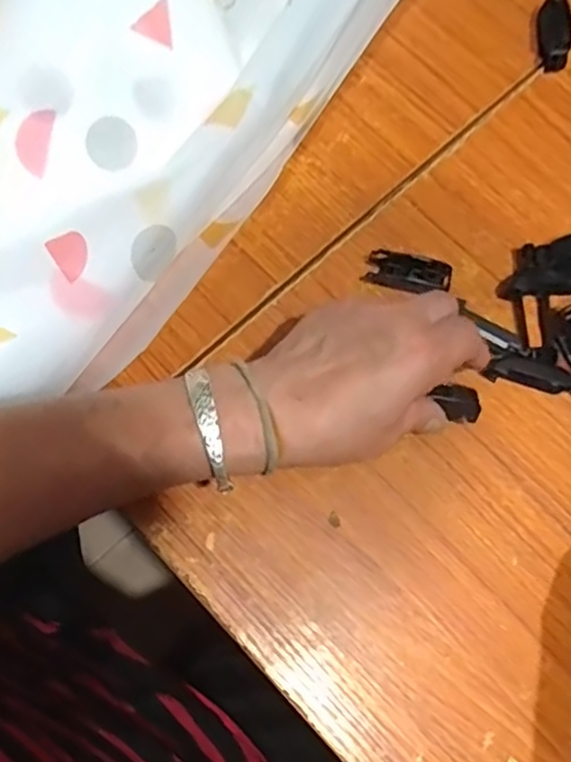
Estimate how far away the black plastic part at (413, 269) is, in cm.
39.2
